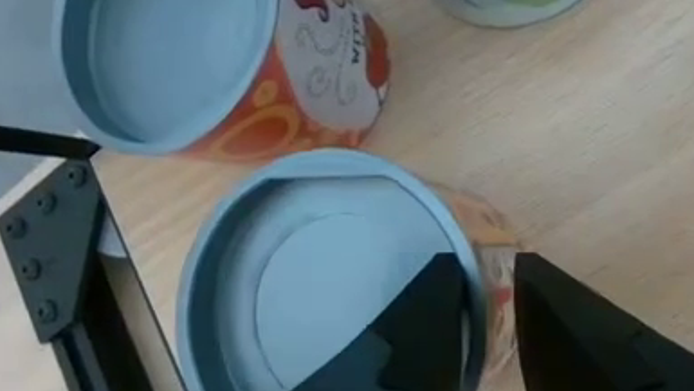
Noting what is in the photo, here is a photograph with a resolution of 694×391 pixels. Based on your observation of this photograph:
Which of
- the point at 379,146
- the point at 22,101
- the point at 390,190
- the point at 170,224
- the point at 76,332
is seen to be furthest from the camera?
the point at 22,101

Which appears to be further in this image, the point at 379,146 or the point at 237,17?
the point at 379,146

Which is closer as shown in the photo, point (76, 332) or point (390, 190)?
point (390, 190)

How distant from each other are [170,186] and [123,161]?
25 mm

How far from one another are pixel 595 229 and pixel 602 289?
0.050ft

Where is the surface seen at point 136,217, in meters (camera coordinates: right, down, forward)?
(-0.071, 0.007, 0.212)

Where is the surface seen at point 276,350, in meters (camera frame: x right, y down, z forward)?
(-0.014, 0.032, 0.124)

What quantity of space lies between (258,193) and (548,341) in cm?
6.5

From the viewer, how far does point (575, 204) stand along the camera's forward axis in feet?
0.478

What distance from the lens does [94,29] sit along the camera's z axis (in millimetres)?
147

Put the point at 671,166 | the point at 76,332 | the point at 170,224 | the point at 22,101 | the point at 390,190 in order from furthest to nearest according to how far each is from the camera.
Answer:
the point at 22,101, the point at 76,332, the point at 170,224, the point at 671,166, the point at 390,190

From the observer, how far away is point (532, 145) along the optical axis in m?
0.152

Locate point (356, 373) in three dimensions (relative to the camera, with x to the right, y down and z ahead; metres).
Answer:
(0.001, 0.019, 0.063)

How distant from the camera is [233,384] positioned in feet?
0.414

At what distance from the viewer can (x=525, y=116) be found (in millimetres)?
153

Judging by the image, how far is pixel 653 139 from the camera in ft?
0.453

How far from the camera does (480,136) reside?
15.8 centimetres

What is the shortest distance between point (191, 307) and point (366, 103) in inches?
2.82

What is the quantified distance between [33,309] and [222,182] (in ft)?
0.389

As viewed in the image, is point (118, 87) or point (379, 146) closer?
point (118, 87)

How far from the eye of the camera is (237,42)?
0.424 ft

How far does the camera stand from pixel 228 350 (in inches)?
5.02
